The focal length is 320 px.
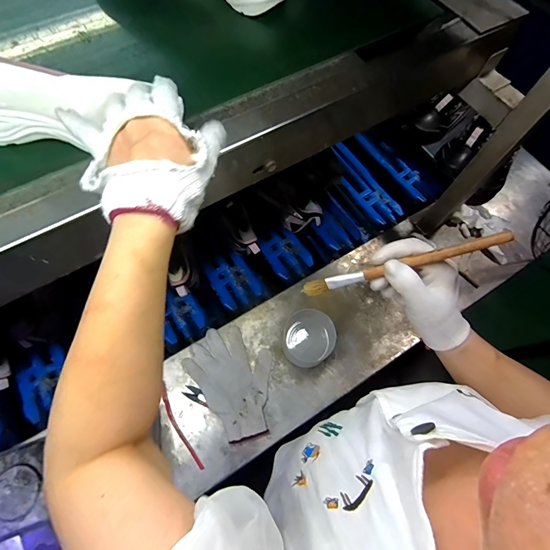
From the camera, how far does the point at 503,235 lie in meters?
0.275

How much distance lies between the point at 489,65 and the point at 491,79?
22 mm

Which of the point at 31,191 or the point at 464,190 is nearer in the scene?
the point at 31,191

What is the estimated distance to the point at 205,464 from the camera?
56.0 centimetres

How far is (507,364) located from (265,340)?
0.406 meters

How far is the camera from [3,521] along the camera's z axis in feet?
1.424

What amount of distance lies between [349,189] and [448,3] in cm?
43.0

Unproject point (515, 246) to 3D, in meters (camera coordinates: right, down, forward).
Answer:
(0.559, -0.066, 0.751)

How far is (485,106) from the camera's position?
534 millimetres

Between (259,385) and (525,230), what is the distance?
2.363 feet

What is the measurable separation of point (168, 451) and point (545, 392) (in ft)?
1.828

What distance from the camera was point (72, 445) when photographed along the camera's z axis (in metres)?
0.225

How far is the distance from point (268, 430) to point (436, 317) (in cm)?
39.8

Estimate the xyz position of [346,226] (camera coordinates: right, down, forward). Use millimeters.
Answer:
(179, -121, 809)

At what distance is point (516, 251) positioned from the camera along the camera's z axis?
0.749m

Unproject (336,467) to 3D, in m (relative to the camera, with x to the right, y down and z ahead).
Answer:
(0.050, 0.158, 0.264)

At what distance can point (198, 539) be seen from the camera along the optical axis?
15.4 centimetres

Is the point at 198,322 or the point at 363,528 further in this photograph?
the point at 198,322

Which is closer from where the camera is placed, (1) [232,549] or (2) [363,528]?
(1) [232,549]

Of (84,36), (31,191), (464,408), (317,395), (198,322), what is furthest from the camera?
(198,322)

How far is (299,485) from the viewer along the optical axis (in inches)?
11.10

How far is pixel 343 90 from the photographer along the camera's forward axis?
386 millimetres

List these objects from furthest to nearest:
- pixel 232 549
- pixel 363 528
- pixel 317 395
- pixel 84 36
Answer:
1. pixel 317 395
2. pixel 84 36
3. pixel 363 528
4. pixel 232 549
